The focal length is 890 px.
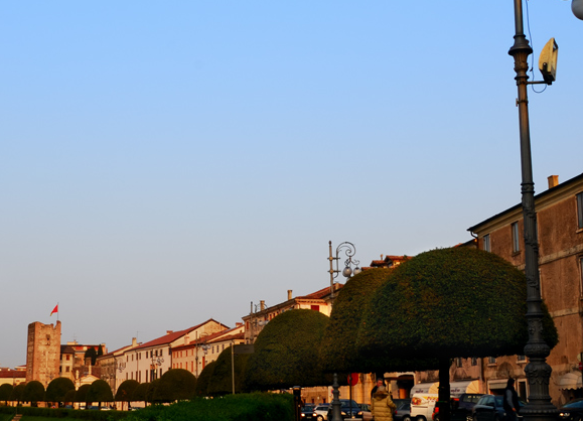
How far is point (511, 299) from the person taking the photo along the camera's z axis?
2049 centimetres

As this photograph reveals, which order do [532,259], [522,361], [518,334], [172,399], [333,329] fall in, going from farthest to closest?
[172,399]
[522,361]
[333,329]
[518,334]
[532,259]

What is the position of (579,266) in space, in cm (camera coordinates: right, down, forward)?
(1593, 309, 4962)

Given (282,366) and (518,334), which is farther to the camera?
(282,366)

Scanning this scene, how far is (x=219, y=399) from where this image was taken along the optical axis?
15447 millimetres

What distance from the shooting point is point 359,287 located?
87.1 feet

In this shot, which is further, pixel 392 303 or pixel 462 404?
pixel 462 404

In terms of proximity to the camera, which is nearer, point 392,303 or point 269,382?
point 392,303

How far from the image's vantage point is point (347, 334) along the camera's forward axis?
26098 mm

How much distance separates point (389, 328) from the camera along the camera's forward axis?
20.8 m

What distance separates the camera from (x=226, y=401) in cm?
1444

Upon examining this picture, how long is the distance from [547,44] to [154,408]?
7.77m

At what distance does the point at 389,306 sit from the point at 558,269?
3386 cm

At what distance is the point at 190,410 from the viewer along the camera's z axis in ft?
37.3

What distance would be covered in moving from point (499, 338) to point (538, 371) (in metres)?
7.69

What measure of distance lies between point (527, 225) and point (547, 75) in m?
2.32

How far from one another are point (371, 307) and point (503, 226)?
4055cm

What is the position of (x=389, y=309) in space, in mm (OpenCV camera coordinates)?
(2290, 2326, 21015)

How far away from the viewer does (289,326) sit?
33691mm

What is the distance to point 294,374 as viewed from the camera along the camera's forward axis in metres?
32.5

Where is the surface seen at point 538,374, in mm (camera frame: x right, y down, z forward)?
(3422, 2269, 12469)

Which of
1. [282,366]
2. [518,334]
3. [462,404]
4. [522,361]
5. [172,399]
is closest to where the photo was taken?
[518,334]

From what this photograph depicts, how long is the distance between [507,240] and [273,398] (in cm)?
4444
